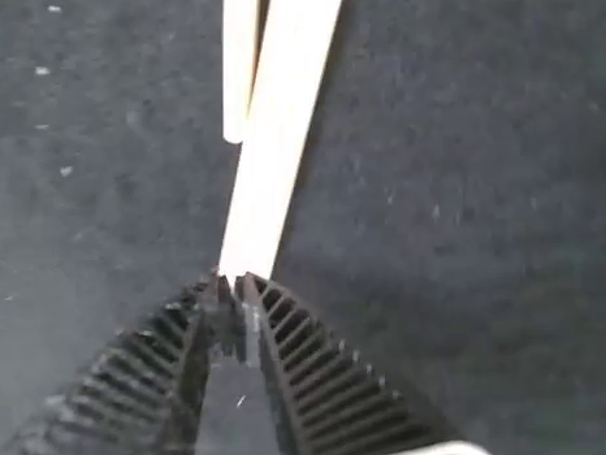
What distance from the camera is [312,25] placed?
0.368 feet

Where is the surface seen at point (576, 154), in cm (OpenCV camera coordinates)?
(5.5, -1.5, 12.2)

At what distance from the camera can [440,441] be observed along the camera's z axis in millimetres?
86

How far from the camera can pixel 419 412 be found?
3.61 inches

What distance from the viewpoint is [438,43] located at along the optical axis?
0.370 ft

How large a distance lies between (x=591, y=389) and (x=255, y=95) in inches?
4.42

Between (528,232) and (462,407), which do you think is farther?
(462,407)

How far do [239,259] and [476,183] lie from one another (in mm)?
57

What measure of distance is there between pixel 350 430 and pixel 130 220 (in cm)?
7.7

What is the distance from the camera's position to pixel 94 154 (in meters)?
0.132

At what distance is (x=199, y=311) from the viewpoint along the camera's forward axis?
11.4 centimetres

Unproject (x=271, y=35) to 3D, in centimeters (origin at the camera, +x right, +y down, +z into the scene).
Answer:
(-0.6, -3.7, 11.4)

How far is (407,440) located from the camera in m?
0.089

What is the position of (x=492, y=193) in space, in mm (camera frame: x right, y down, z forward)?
(40, -7, 128)

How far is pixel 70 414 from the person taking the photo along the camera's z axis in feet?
0.292

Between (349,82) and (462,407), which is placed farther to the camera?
(462,407)

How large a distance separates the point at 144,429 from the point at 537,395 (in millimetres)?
110

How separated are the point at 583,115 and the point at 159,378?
93 mm

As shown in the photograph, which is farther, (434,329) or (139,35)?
(434,329)

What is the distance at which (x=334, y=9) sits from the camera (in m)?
0.111

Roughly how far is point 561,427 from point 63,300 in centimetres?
13.7
